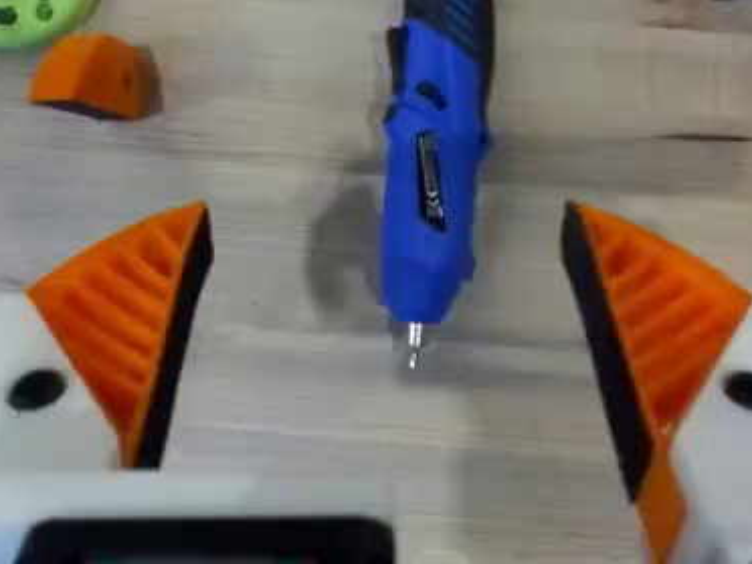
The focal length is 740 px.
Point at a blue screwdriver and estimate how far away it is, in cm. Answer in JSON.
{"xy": [441, 39], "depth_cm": 36.5}
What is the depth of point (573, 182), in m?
0.403
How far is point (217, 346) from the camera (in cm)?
40.5
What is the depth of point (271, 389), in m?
0.405
